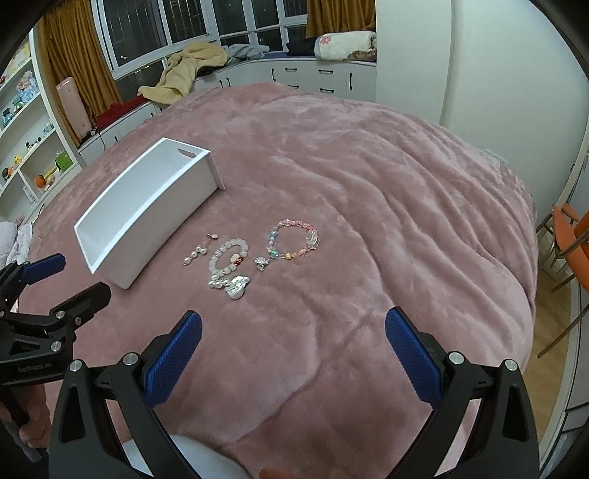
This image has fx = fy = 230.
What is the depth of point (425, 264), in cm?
27.0
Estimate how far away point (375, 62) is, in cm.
109.5
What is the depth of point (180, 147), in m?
0.405
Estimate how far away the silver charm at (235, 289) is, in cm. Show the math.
Physical span ≈ 3.6 cm
Opposite edges: (230, 297), (245, 276)
Span in the image = √((245 - 230)² + (297 - 276)²) = 26 px
Depth = focal length × physical span / span in the image = 230 × 3.6 / 26 = 31.8 cm
